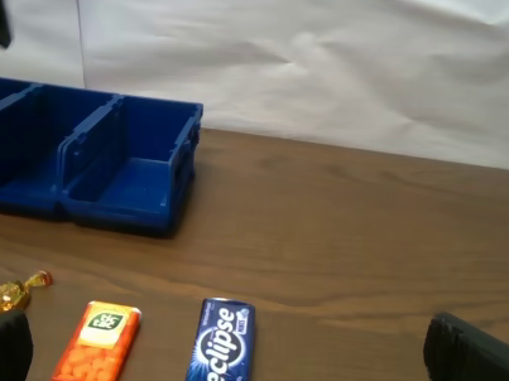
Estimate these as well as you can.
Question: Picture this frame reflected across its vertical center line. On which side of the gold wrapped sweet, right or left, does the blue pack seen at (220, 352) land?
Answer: left

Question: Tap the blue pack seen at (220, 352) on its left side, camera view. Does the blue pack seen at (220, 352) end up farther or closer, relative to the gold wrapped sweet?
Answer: farther

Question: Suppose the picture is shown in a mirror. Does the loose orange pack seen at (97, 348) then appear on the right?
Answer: yes

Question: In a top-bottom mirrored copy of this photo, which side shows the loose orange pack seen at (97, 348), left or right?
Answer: left

